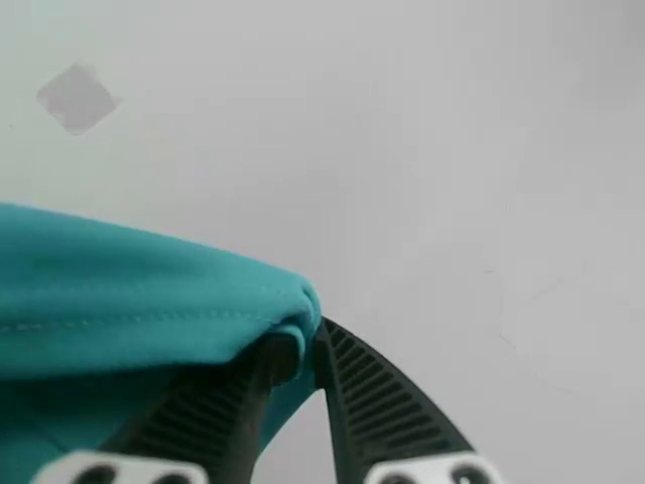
Where along the depth axis is the surface at <563, 312>, counting from the camera? -> 46.6 cm.
How far is the surface at <496, 261> located from the surface at <600, 356>? -> 13.9 cm.
please estimate depth for the surface at <419, 174> -> 48.2 cm.
How much distance separates the camera from the surface at <410, 237>? -> 47.5 cm.
